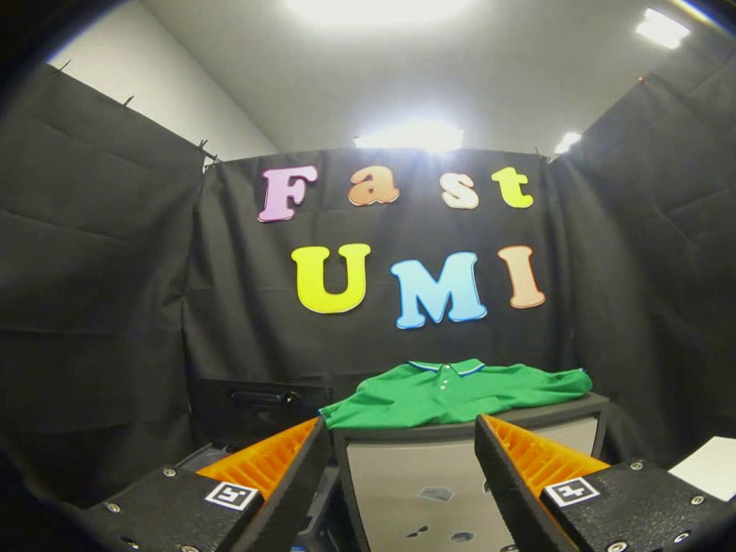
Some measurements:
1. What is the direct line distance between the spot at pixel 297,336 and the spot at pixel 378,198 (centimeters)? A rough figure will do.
75 centimeters
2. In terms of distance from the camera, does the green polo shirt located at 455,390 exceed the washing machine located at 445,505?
Yes
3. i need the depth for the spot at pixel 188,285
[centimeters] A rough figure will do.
112 centimeters
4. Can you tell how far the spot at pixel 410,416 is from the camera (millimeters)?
362 millimeters
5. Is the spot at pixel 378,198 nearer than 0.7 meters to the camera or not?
No
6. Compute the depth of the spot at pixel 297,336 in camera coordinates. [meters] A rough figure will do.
1.14 meters
